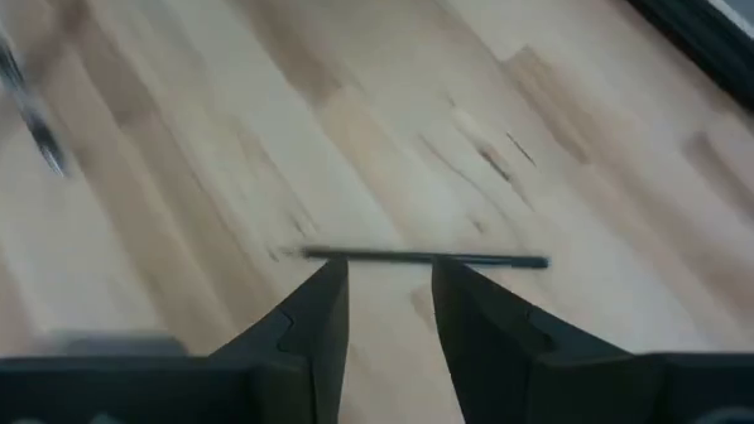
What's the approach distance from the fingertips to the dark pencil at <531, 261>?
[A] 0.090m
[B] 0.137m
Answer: B
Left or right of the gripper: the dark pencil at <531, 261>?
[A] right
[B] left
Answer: A
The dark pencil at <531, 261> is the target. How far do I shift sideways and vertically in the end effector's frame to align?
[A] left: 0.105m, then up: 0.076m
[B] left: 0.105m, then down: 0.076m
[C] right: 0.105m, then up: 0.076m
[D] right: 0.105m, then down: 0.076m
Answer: D
